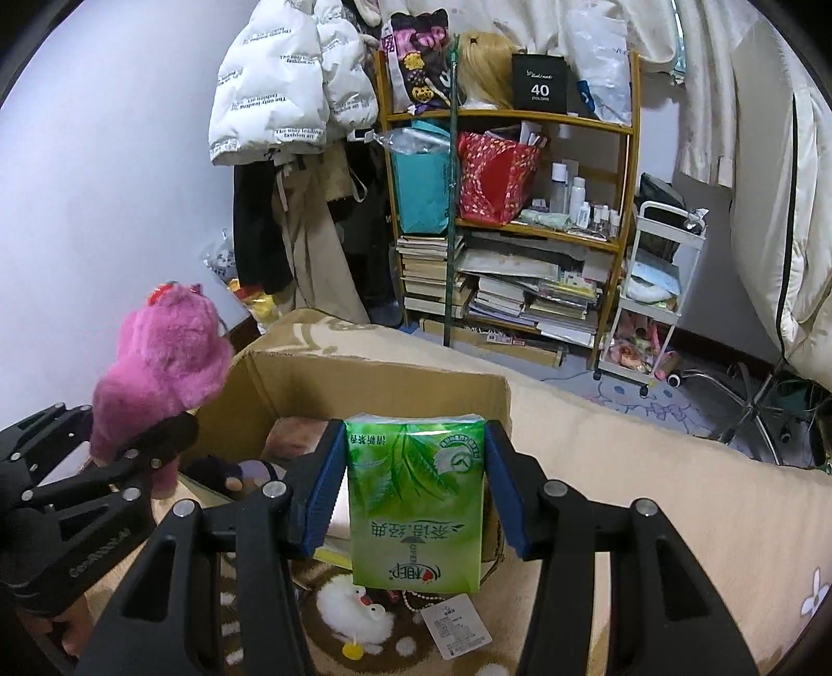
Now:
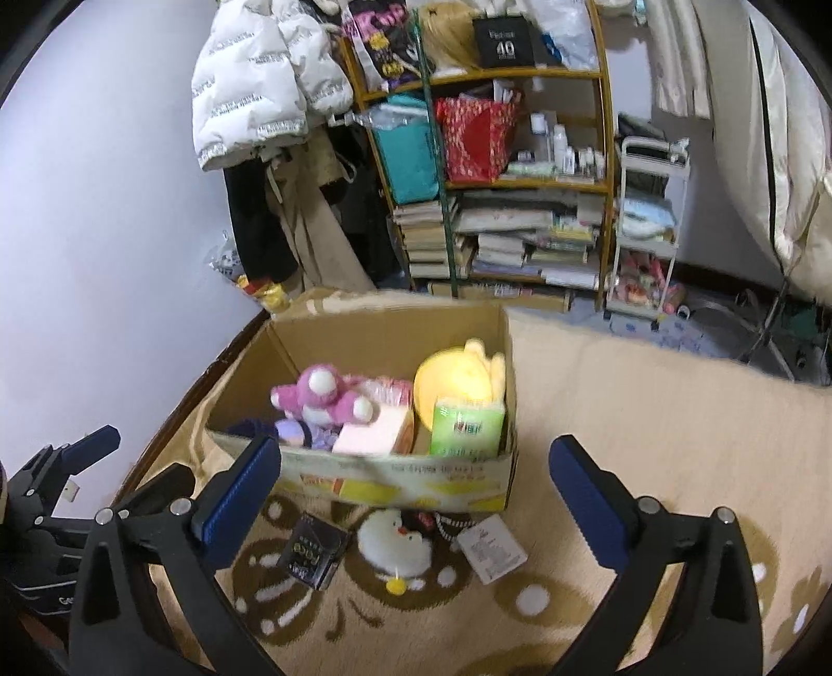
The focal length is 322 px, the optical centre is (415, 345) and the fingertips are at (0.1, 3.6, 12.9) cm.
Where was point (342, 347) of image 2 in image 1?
[325, 390]
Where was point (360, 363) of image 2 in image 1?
[341, 410]
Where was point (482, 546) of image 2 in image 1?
[446, 623]
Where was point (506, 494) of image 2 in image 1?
[481, 580]
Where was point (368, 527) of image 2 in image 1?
[329, 589]
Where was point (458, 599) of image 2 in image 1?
[415, 670]
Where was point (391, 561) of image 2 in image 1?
[350, 626]
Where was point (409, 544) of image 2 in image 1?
[371, 614]
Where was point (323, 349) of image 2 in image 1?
[303, 388]
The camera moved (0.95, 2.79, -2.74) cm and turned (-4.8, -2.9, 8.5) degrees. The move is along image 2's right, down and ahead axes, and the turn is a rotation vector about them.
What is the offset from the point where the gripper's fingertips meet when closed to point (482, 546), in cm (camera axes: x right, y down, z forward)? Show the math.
In image 1: (446, 623)
Lens distortion: too large to triangulate
Estimated depth ≈ 21.9 cm
Right of the camera ≈ 5.4 cm
Down from the camera ≈ 16.3 cm
From the fingertips = (right, down, depth) - fingertips = (5.4, 16.3, 21.9) - (0.1, 3.6, 12.9) = (5.3, 12.7, 9.0) cm
Between the fingers? no
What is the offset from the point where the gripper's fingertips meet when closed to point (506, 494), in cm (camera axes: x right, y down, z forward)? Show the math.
In image 1: (481, 580)
Lens distortion: too large to triangulate
Estimated depth ≈ 20.9 cm
Right of the camera ≈ 6.6 cm
Down from the camera ≈ 10.8 cm
From the fingertips = (right, down, depth) - fingertips = (6.6, 10.8, 20.9) - (0.1, 3.6, 12.9) = (6.5, 7.2, 8.0) cm
Between the fingers? no
